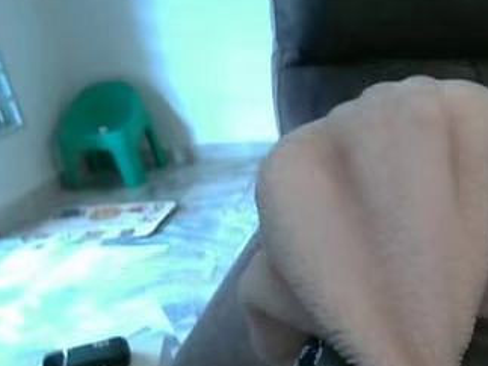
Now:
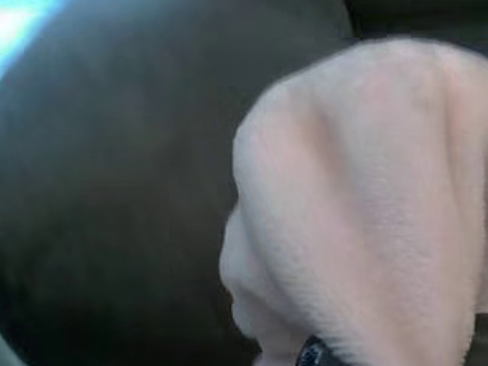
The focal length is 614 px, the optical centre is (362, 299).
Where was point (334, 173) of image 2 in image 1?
moved
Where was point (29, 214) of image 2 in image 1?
out of view
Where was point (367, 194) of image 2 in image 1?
moved
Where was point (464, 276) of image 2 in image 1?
moved
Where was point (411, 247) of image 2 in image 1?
moved
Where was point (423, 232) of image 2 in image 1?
moved
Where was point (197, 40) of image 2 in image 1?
hidden
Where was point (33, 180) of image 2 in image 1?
out of view
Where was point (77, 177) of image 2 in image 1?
out of view
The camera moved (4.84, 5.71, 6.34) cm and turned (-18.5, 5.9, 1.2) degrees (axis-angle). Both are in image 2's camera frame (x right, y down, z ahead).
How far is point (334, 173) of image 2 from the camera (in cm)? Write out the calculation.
In image 1: it moved, so can't triangulate
Estimated depth ≈ 7.8 cm
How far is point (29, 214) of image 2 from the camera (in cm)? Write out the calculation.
In image 1: out of view, so can't triangulate
Estimated depth ≈ 34.2 cm
